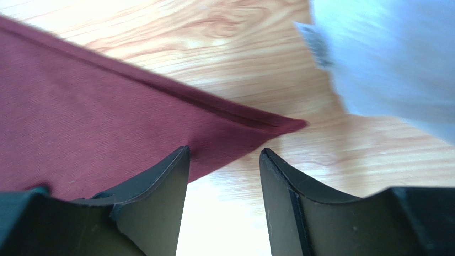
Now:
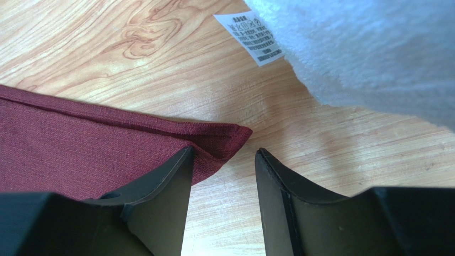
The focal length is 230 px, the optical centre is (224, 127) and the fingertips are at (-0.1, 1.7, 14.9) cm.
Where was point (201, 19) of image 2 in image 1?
[286, 12]
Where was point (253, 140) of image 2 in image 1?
[312, 129]
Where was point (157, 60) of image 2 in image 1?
[236, 42]
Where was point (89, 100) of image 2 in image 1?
[157, 70]
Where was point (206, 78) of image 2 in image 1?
[279, 66]
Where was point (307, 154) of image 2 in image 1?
[359, 149]
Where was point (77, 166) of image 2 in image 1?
[122, 129]
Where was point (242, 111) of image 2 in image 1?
[308, 101]
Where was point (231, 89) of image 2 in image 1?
[300, 80]
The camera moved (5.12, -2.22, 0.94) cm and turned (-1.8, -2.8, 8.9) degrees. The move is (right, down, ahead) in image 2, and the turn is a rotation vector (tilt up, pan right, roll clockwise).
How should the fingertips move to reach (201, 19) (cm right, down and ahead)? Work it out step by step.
Match in image 1: (286, 12)
Lens distortion: small
Without the rotation = (286, 12) rotated by (1.8, 2.8, -8.9) degrees = (280, -8)
Disparity in x = 280 - 201 = 79 px
Pixels from centre = 280 - 224 = 56 px
Depth = (focal length * move right - pixels from centre * move ahead) / disparity = (230 * 5.12 - 56 * 0.94) / 79 = (1177.6 - 52.64) / 79 = 1124.96 / 79 = 14.2 cm
Right of the camera = (x - centre x) * depth / focal length = (201 - 224) * 14.2 / 230 = -1.4 cm
Down from the camera = (y - centre y) * depth / focal length = (19 - 127) * 14.2 / 230 = -6.7 cm
Offset = (right, down, depth) - fingertips = (-1.4, -6.7, 14.2) - (-0.1, 1.7, 14.9) = (-1.3, -8.4, -0.7) cm
If I closed now, would that point be between the fingertips? no
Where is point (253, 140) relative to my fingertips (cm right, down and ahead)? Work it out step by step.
Match in image 1: (312, 129)
Lens distortion: small
Without the rotation = (312, 129) rotated by (1.8, 2.8, -8.9) degrees = (324, 107)
Disparity in x = 324 - 253 = 71 px
Pixels from centre = 324 - 224 = 100 px
Depth = (focal length * move right - pixels from centre * move ahead) / disparity = (230 * 5.12 - 100 * 0.94) / 71 = (1177.6 - 94) / 71 = 1083.6 / 71 = 15.3 cm
Right of the camera = (x - centre x) * depth / focal length = (253 - 224) * 15.3 / 230 = 1.9 cm
Down from the camera = (y - centre y) * depth / focal length = (140 - 127) * 15.3 / 230 = 0.9 cm
Offset = (right, down, depth) - fingertips = (1.9, 0.9, 15.3) - (-0.1, 1.7, 14.9) = (2.0, -0.8, 0.4) cm
If I closed now, would that point be between the fingertips? maybe
